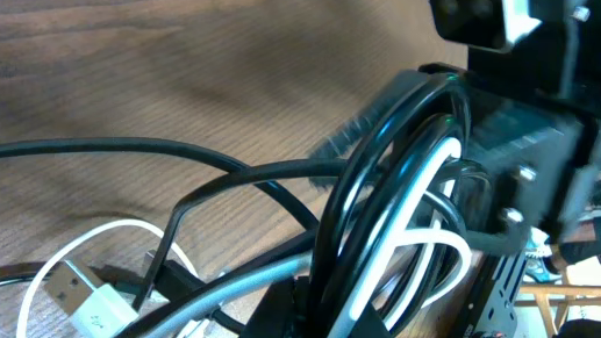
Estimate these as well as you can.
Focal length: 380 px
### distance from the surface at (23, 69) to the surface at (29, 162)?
5.2 cm

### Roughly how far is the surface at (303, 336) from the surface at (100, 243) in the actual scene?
18.6 cm

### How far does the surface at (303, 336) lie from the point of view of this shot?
7.5 cm

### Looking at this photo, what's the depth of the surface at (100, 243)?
22.1 cm

